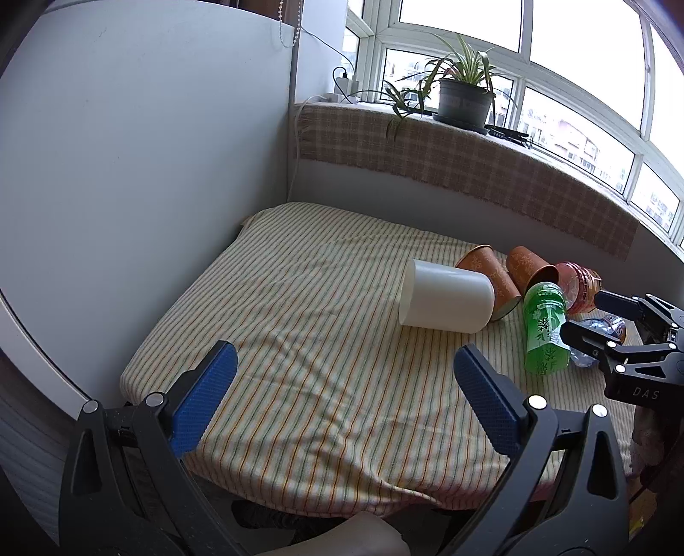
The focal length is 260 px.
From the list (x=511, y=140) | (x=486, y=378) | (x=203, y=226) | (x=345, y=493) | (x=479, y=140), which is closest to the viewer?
(x=486, y=378)

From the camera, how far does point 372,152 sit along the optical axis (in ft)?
1.696

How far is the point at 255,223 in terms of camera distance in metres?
0.441

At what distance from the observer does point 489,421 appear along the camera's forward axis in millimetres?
68

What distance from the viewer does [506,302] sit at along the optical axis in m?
0.269

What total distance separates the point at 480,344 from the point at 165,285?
1.430ft

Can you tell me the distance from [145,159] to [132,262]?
0.131m

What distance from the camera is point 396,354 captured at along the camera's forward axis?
25.9cm

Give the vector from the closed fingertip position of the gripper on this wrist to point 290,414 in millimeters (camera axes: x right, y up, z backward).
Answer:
(-44, -87, -66)

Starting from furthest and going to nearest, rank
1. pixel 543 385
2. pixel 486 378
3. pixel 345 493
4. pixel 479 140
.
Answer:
pixel 479 140 > pixel 543 385 > pixel 345 493 > pixel 486 378

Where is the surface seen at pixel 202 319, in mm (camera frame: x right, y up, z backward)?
(-157, -55, -262)

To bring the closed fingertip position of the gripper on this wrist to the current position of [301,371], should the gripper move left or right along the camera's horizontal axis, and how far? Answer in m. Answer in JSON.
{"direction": "left", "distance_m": 0.039}

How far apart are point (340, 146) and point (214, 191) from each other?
0.288 m

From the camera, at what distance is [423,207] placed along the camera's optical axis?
54.9 centimetres

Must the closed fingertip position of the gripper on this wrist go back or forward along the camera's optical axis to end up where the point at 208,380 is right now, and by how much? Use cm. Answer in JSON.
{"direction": "back", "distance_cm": 5.1}

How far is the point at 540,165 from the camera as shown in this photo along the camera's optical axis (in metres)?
0.405

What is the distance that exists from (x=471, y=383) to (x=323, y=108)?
0.570 meters

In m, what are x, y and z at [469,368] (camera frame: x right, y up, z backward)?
(0.050, -0.038, -0.091)

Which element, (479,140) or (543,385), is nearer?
(543,385)

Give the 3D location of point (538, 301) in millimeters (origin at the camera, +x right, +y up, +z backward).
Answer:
(250, -39, -266)

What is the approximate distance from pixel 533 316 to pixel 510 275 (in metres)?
0.133

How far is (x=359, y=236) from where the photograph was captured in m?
0.429

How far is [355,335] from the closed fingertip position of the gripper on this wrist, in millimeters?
145

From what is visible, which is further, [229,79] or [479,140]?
[479,140]

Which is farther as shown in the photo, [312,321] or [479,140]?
[479,140]

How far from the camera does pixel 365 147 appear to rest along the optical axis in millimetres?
515

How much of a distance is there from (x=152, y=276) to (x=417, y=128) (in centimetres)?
53.6
